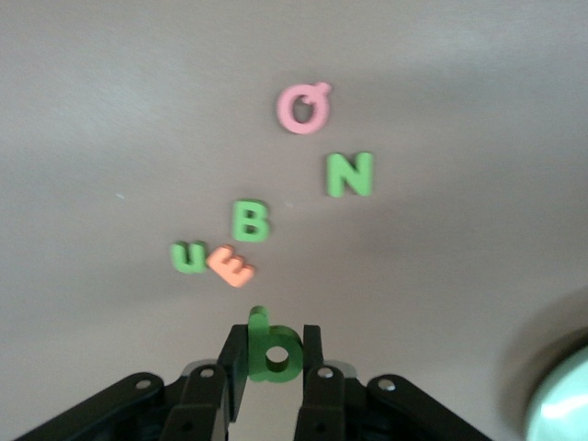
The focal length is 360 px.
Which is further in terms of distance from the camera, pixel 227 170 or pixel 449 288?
pixel 449 288

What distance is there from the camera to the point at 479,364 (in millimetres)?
324

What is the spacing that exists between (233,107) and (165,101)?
4.6 cm

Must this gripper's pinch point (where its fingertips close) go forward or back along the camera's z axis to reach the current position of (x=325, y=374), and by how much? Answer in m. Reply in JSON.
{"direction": "back", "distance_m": 0.047}

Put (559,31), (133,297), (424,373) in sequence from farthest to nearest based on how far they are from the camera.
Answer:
(424,373)
(133,297)
(559,31)

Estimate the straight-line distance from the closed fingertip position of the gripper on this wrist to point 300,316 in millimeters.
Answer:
139

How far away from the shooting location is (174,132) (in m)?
0.250

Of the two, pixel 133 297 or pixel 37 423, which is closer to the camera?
pixel 133 297

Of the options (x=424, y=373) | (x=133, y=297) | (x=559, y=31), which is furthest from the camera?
(x=424, y=373)

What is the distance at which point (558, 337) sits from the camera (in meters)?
0.316

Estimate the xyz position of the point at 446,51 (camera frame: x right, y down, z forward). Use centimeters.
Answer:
(10.0, -11.6, 23.7)

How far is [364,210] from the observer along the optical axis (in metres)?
0.272

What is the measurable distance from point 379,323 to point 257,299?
0.352ft

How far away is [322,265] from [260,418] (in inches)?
6.71

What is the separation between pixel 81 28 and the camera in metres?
0.227

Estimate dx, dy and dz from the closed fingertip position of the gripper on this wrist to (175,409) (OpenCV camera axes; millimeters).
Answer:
(-21, -14, -72)

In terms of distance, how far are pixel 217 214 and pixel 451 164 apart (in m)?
0.179

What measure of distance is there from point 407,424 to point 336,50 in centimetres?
22.0

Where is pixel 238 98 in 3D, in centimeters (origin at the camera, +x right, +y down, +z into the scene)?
(-4.0, -8.6, 24.3)

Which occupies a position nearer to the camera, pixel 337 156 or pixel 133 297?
pixel 337 156

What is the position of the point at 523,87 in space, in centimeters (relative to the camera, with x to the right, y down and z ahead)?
(15.7, -9.5, 24.5)

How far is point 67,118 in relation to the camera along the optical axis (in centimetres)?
24.4

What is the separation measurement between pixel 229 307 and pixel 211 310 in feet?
0.049

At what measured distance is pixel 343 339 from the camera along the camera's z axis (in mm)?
310

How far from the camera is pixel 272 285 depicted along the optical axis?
0.955 ft

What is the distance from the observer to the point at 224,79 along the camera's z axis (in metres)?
0.239

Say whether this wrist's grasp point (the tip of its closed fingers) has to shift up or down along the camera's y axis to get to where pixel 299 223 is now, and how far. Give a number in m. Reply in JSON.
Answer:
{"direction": "up", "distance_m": 0.063}
